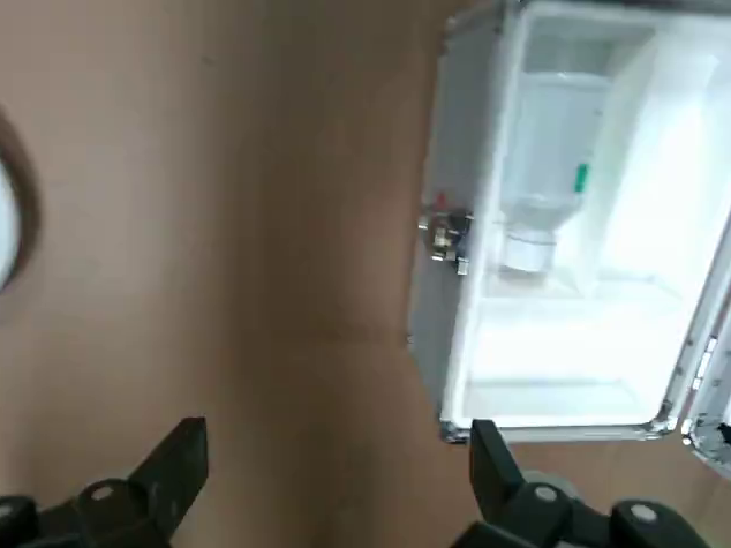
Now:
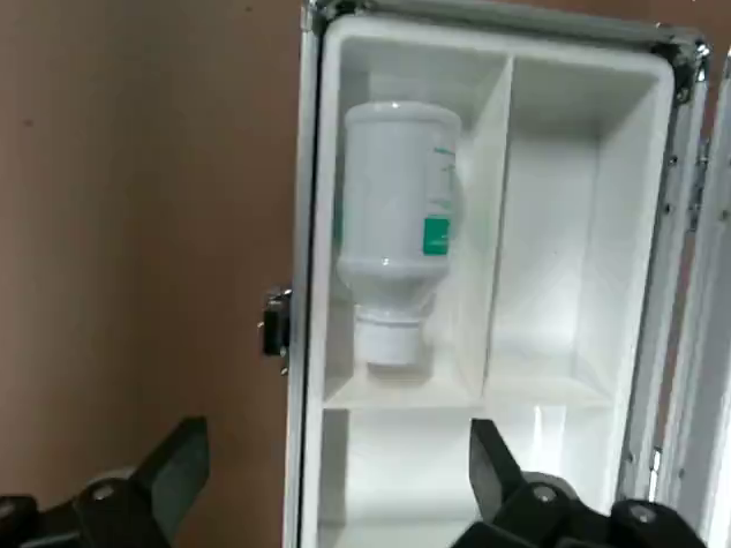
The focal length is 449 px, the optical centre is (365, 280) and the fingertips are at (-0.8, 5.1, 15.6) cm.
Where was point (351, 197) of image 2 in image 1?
[518, 144]
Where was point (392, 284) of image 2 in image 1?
[542, 214]
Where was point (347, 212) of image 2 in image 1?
[513, 157]
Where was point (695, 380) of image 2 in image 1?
out of view
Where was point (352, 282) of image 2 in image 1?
[509, 209]
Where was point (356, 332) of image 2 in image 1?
[507, 246]
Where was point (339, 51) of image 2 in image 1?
[528, 29]
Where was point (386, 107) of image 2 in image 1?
[555, 76]
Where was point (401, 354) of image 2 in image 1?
[540, 265]
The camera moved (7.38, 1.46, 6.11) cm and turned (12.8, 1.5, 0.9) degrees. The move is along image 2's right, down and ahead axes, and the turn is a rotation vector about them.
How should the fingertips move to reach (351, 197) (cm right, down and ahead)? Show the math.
Match in image 1: (518, 144)
Lens distortion: small
With the camera's turn undone = (518, 144) rotated by (-12.8, -1.5, -0.9) degrees = (498, 247)
Shift in x = 498 - 351 = 147 px
Pixels from centre = 498 - 365 = 133 px
Depth = (focal length · move right - pixels from centre · move ahead) / shift = (449 · 7.38 - 133 · 6.11) / 147 = (3313.62 - 812.63) / 147 = 2500.99 / 147 = 17.0 cm
Right of the camera = (x - centre x) · depth / focal length = (351 - 365) · 17.0 / 449 = -0.5 cm
Down from the camera = (y - centre y) · depth / focal length = (197 - 280) · 17.0 / 449 = -3.1 cm
From the fingertips = (right, down, depth) - fingertips = (-0.5, -3.1, 17.0) - (-0.8, 5.1, 15.6) = (0.3, -8.2, 1.4) cm
Would closing now pinch that exact spot? no
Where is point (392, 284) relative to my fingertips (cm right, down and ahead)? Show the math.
Match in image 1: (542, 214)
Lens distortion: small
With the camera's turn undone = (542, 214) rotated by (-12.8, -1.5, -0.9) degrees = (527, 312)
Shift in x = 527 - 392 = 135 px
Pixels from centre = 527 - 365 = 162 px
Depth = (focal length · move right - pixels from centre · move ahead) / shift = (449 · 7.38 - 162 · 6.11) / 135 = (3313.62 - 989.82) / 135 = 2323.8 / 135 = 17.2 cm
Right of the camera = (x - centre x) · depth / focal length = (392 - 365) · 17.2 / 449 = 1.0 cm
Down from the camera = (y - centre y) · depth / focal length = (284 - 280) · 17.2 / 449 = 0.2 cm
From the fingertips = (right, down, depth) - fingertips = (1.0, 0.2, 17.2) - (-0.8, 5.1, 15.6) = (1.8, -4.9, 1.6) cm
Would closing now pinch that exact spot? no
